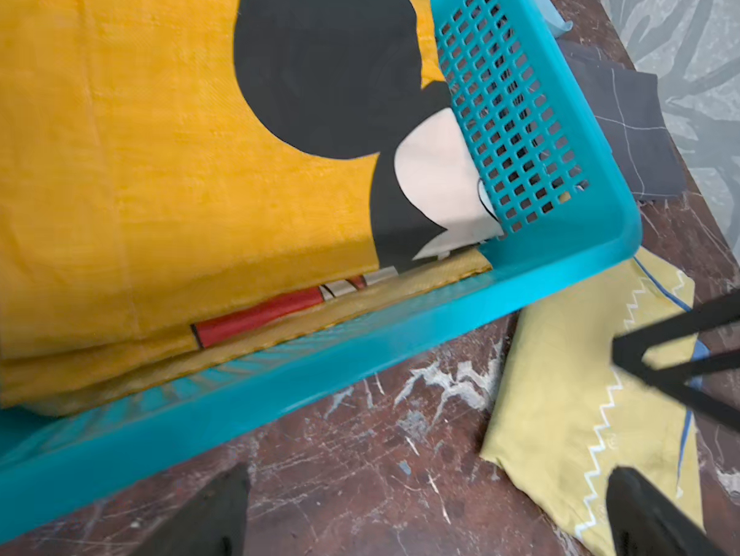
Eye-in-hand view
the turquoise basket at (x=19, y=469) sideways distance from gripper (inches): left by 4
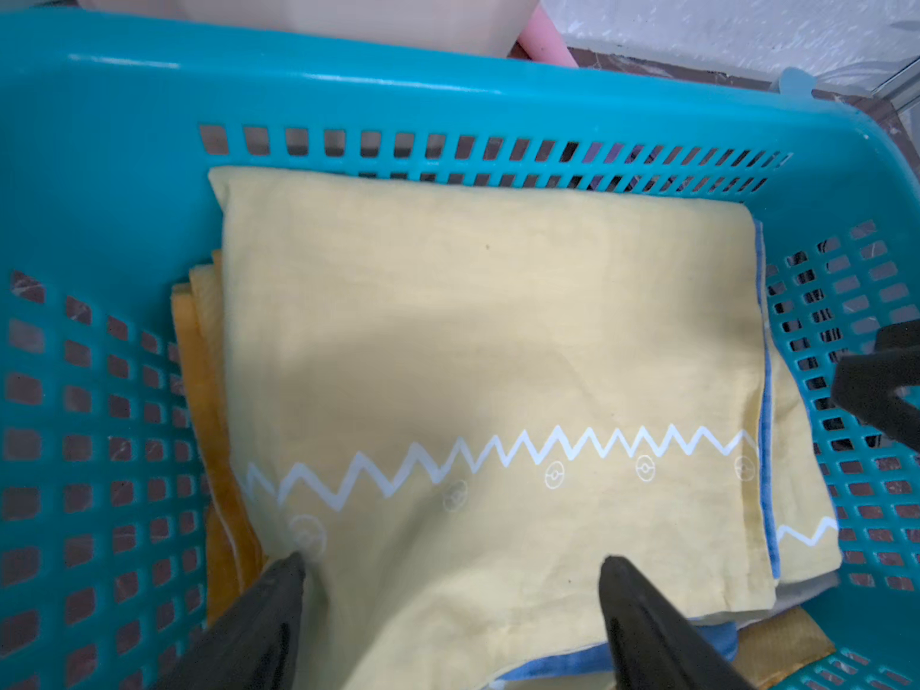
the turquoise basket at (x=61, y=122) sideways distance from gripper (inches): left by 4
